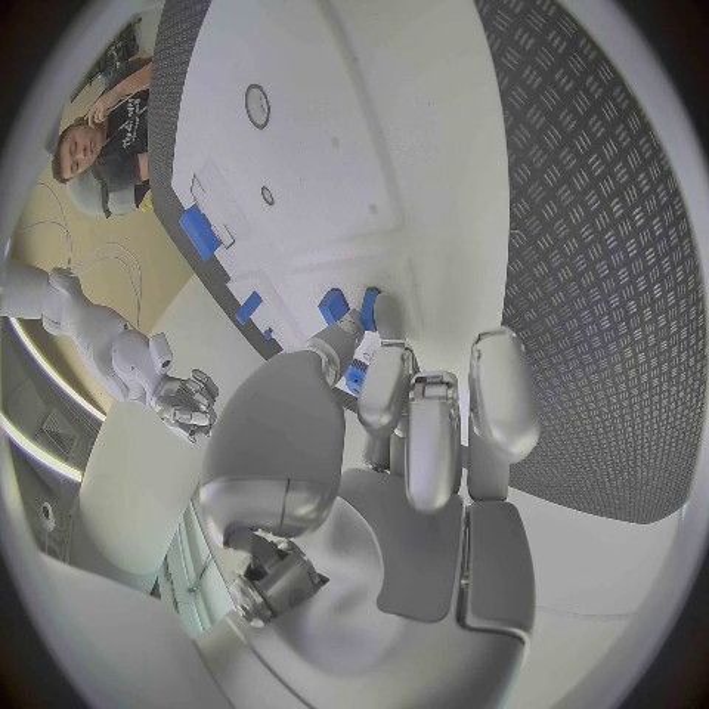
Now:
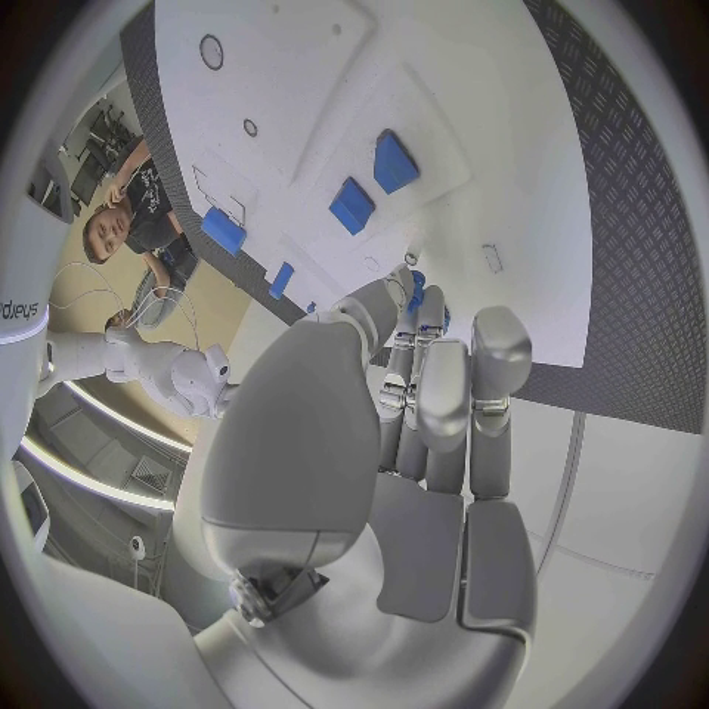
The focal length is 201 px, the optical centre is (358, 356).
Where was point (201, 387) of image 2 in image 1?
[141, 376]
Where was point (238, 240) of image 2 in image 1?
[214, 249]
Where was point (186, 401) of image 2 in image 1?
[123, 384]
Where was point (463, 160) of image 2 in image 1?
[419, 326]
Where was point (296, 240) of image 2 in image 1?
[271, 282]
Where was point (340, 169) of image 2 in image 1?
[333, 278]
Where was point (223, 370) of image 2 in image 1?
[166, 363]
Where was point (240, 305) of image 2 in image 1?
[181, 272]
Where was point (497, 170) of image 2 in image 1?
[439, 339]
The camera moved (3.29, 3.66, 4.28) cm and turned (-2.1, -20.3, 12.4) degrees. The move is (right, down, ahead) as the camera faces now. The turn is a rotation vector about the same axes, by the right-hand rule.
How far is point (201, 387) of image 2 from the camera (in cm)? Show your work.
In image 1: (141, 376)
Lens distortion: too large to triangulate
Depth ~ 29.8 cm
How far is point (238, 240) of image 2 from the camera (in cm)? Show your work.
In image 1: (214, 249)
Lens distortion: too large to triangulate
Depth ~ 22.6 cm
